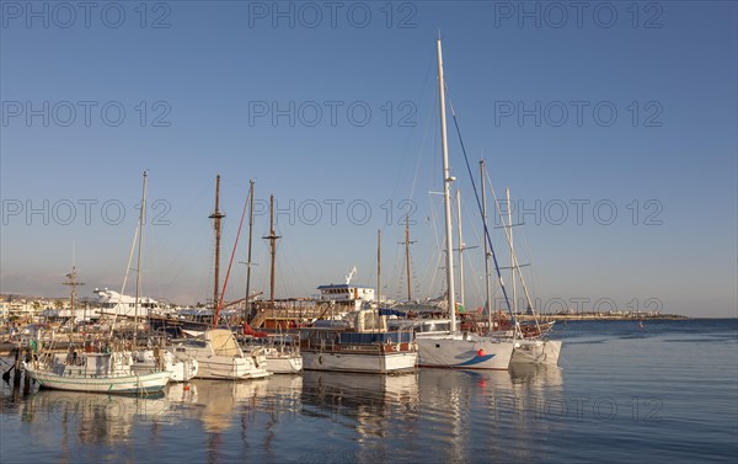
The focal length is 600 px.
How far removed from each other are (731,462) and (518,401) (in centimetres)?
1319

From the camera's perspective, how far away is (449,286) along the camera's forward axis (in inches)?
1975

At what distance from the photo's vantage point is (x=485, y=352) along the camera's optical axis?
160 feet

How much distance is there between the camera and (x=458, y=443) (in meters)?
22.3

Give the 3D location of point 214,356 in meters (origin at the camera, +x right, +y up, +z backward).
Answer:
(-11.06, -8.90, -42.91)

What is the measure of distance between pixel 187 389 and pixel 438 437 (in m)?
20.3

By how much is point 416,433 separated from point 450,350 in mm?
26730

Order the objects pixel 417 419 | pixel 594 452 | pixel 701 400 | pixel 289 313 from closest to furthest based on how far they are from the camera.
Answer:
1. pixel 594 452
2. pixel 417 419
3. pixel 701 400
4. pixel 289 313

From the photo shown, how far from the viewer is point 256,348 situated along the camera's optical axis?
1853 inches

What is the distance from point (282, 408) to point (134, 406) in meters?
7.80

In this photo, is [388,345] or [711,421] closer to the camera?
[711,421]

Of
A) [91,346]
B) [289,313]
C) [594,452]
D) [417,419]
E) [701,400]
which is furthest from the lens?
[289,313]

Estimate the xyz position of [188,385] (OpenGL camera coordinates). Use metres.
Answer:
(-11.93, -10.18, -39.62)

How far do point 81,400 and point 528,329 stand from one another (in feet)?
162

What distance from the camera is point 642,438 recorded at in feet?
77.5

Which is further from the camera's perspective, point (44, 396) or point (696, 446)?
point (44, 396)

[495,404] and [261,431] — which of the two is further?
[495,404]

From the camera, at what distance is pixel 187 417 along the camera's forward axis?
27984 millimetres

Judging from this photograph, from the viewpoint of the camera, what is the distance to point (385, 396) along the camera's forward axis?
34844 millimetres

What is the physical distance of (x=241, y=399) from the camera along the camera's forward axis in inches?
1335

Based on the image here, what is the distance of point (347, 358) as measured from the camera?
48.2 m

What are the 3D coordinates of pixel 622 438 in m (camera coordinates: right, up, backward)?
(9.98, -8.12, -23.53)

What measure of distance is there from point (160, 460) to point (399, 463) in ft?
26.3
